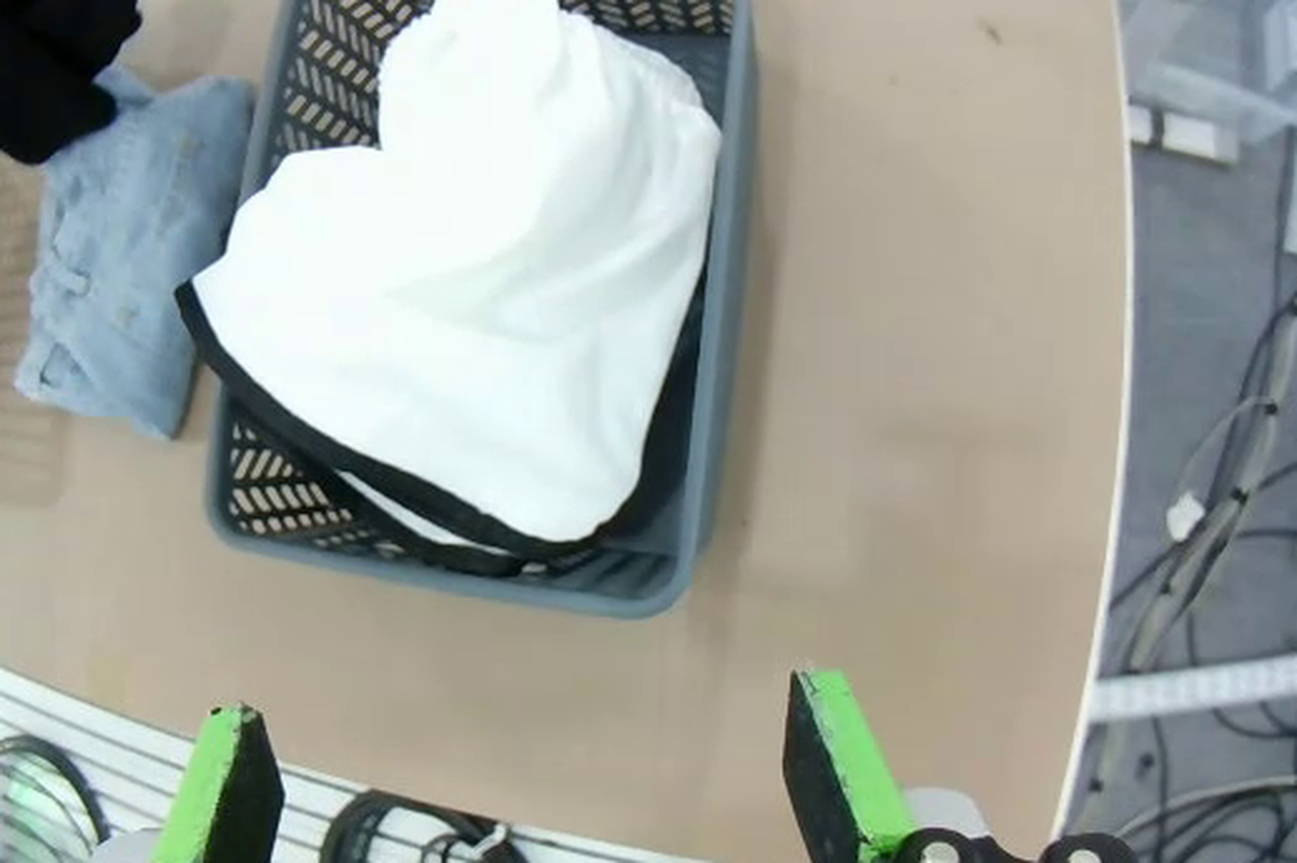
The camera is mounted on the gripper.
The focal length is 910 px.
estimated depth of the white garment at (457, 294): 331 mm.
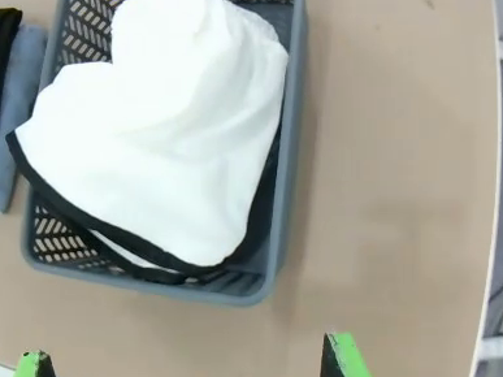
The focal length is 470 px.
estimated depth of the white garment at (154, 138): 332 mm.
